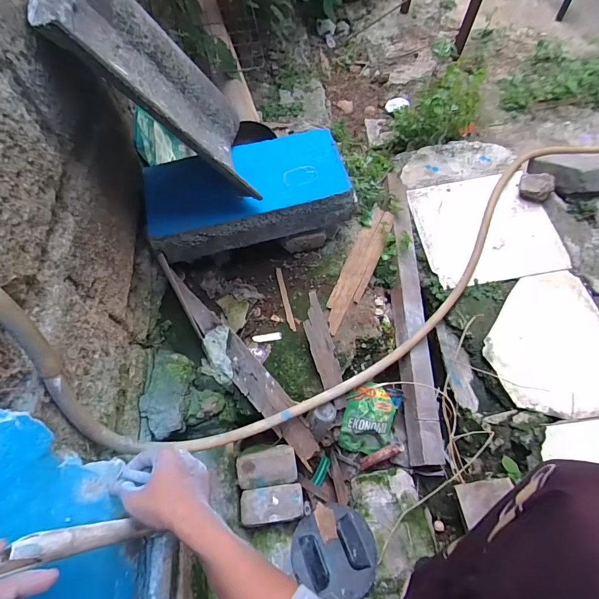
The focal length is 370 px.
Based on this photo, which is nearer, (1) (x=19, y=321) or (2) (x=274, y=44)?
(1) (x=19, y=321)

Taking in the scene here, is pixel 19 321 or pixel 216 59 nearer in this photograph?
pixel 19 321

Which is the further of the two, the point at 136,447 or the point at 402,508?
the point at 402,508

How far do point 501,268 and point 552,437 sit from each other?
0.35m

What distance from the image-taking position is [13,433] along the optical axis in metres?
0.32

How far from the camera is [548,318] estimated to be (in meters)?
0.85

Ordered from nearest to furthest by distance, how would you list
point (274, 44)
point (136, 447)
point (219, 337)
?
point (136, 447) → point (219, 337) → point (274, 44)

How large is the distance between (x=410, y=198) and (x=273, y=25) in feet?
2.62

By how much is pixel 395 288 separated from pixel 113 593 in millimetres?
685

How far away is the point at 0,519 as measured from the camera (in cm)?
29.8

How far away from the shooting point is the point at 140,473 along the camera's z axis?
448mm

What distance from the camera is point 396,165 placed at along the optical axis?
0.99 meters

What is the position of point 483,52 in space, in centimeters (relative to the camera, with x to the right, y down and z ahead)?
(61.1, -82.0, 122.2)

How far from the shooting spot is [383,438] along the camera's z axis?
727 millimetres

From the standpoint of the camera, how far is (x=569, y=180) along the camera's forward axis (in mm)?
832

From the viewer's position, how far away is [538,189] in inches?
33.22

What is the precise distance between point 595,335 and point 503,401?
26.1cm

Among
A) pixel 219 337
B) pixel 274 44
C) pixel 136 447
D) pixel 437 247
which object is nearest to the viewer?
pixel 136 447

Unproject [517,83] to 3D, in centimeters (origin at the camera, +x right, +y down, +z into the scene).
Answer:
(68.0, -67.3, 114.3)

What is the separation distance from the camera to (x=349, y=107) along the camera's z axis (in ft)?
3.81

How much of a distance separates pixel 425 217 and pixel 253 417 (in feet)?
2.00

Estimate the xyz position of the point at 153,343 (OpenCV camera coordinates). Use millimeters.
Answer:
(-282, 85, 710)

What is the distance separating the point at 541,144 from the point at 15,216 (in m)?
1.20
